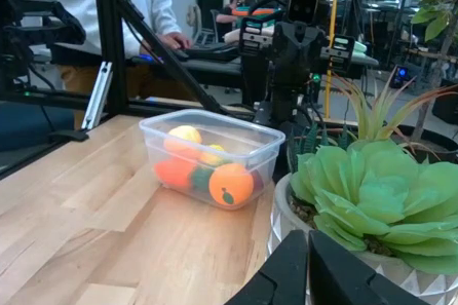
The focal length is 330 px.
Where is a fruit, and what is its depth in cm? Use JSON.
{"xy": [232, 180], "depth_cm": 40.3}
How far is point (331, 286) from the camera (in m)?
0.08
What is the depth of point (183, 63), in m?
1.11
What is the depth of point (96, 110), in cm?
63.8
